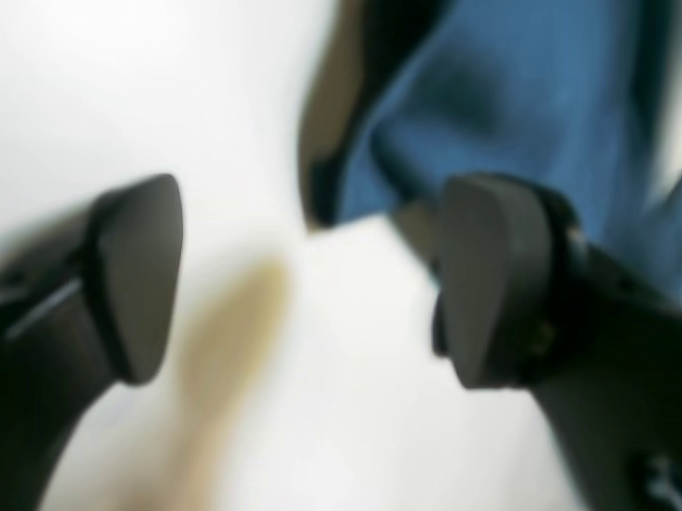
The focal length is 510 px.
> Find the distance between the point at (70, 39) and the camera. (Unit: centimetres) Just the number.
9.8
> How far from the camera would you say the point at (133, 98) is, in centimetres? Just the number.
10.8
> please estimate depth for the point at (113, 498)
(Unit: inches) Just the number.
4.6
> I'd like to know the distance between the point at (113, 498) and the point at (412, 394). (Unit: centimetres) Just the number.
11.0
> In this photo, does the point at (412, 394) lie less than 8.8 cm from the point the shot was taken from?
No.
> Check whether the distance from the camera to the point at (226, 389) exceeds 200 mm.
No.
